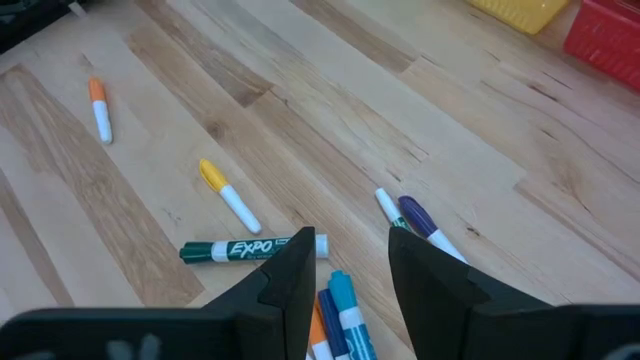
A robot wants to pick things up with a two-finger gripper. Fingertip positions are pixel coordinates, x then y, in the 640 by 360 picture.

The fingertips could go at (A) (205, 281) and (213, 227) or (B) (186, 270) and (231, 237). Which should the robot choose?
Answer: A

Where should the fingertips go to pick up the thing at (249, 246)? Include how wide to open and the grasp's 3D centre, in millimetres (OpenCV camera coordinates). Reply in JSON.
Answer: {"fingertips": [[229, 276], [233, 230]], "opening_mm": 38, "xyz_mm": [-74, 59, 270]}

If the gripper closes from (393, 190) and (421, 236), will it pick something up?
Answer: No

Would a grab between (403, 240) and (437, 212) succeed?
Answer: Yes

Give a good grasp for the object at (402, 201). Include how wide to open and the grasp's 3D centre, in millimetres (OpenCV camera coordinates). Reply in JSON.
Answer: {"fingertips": [[409, 245], [412, 186]], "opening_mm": 51, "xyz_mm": [75, 27, 270]}

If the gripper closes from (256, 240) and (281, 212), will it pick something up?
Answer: No

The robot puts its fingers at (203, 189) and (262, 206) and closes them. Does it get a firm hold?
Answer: No

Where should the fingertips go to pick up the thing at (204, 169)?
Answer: [[203, 217], [259, 178]]

